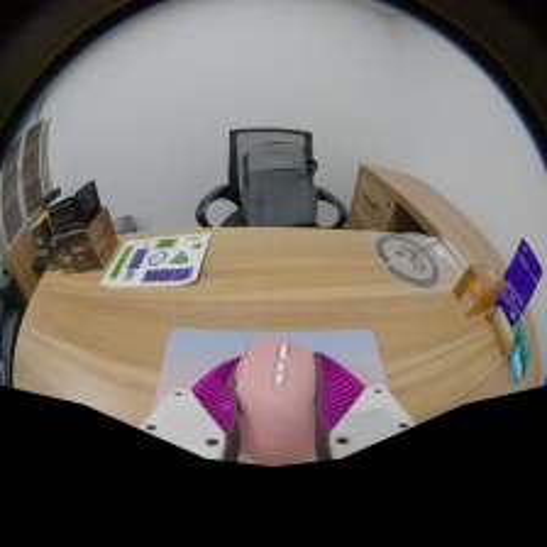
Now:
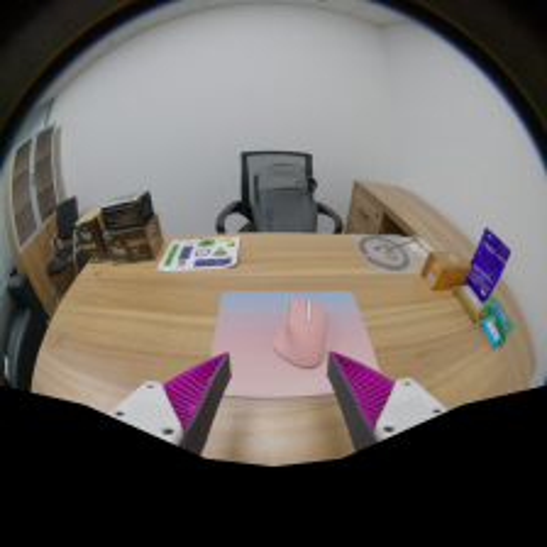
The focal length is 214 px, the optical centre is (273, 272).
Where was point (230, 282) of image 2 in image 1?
[185, 310]
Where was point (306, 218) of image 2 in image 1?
[304, 205]
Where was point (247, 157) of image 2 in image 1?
[237, 135]
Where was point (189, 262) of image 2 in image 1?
[138, 274]
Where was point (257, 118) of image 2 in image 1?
[251, 94]
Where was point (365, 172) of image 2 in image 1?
[370, 156]
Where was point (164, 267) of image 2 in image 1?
[109, 281]
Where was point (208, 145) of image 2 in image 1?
[196, 124]
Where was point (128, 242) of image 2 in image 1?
[72, 249]
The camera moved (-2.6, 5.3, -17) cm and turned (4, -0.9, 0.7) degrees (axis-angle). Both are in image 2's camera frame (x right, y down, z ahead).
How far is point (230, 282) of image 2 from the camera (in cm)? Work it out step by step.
Same point in image 1: (185, 310)
Lens distortion: too large to triangulate
Depth ≈ 44.1 cm
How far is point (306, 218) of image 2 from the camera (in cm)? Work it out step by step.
Same point in image 1: (304, 205)
Lens distortion: small
Without the rotation = (304, 205) rotated by (-4, 0.9, -0.7) degrees = (306, 221)
Parallax in y = 221 - 218 = 3 px, too small to triangulate
Depth ≈ 110.2 cm
